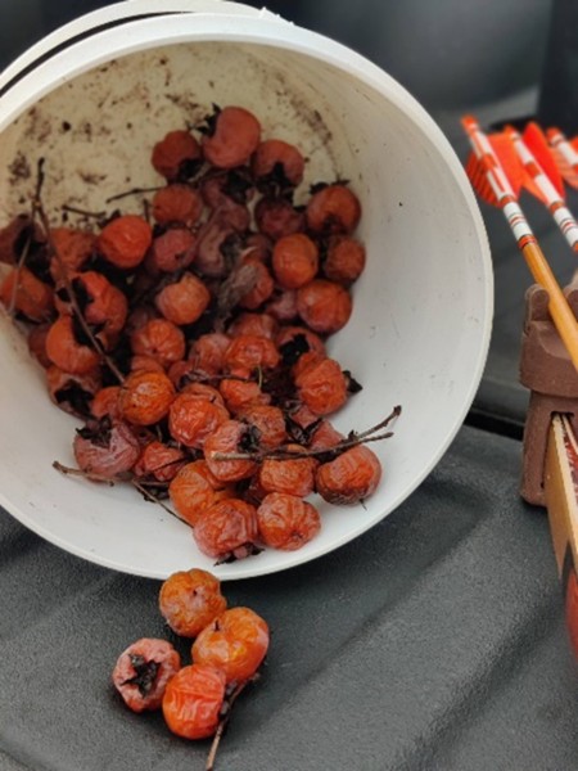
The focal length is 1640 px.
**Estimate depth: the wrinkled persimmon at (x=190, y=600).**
around 0.736 m

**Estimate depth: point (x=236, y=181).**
around 0.920 m

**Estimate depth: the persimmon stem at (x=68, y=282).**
around 0.850 m

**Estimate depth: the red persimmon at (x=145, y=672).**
around 0.707 m

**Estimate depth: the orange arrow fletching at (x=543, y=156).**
around 1.030 m

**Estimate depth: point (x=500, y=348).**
around 0.994 m

